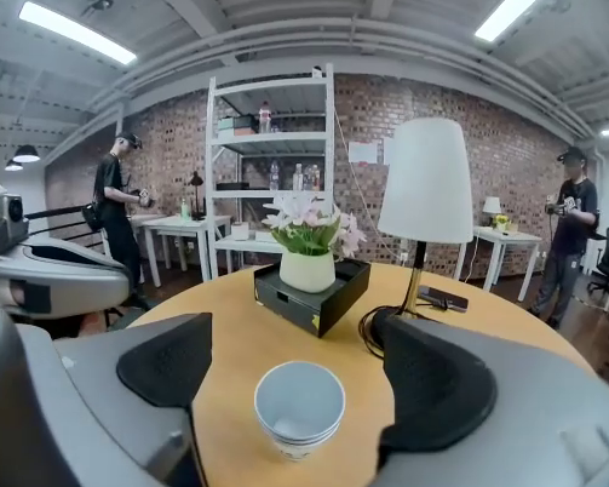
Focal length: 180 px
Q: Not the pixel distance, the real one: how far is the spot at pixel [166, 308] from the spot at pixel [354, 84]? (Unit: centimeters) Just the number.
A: 229.6
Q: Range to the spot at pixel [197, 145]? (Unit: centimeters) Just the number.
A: 179.4
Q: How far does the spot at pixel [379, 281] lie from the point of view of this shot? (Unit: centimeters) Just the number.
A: 56.2
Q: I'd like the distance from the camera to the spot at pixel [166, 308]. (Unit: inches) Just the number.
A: 14.5
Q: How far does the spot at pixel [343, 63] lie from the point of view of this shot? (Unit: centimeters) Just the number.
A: 141.9
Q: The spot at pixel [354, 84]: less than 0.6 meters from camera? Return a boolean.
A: False
